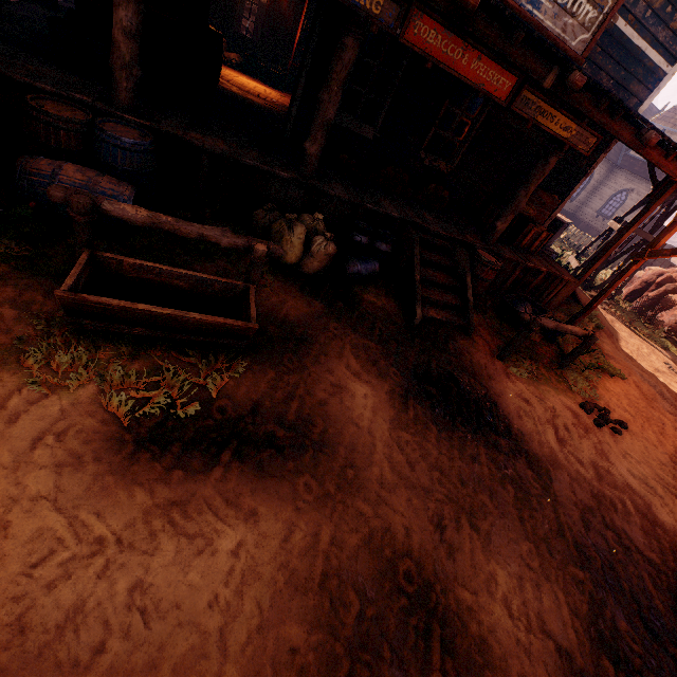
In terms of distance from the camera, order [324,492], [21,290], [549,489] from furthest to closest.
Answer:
1. [549,489]
2. [21,290]
3. [324,492]

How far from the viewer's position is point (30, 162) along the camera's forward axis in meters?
3.43

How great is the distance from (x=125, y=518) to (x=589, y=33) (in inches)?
296

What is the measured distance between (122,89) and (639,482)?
28.1 feet

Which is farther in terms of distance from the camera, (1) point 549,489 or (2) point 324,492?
(1) point 549,489

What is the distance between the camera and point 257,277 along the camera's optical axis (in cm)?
362

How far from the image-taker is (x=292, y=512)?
2.55 meters

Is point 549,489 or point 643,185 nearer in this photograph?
point 549,489

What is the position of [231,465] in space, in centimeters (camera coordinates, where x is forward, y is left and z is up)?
(263, 83, -99)

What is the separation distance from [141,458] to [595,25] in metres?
7.32

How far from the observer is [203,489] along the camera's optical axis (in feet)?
7.97

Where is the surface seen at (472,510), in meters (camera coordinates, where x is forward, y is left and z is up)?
(3.25, -1.29, -1.65)

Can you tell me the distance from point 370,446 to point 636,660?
2737mm

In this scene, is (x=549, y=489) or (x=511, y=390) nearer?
(x=549, y=489)

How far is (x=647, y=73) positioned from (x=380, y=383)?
8928 millimetres

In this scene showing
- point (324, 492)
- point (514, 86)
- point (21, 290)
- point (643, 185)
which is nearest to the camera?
point (324, 492)

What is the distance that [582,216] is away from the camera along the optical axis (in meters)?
27.7

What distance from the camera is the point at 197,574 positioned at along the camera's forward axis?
206 cm

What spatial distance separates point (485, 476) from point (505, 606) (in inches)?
46.1

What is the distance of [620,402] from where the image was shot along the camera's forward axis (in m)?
6.47

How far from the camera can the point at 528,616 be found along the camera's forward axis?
2721 mm

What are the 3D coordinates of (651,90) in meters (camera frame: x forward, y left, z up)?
(7.24, -6.68, 5.30)

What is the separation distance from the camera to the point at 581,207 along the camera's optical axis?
27.8m
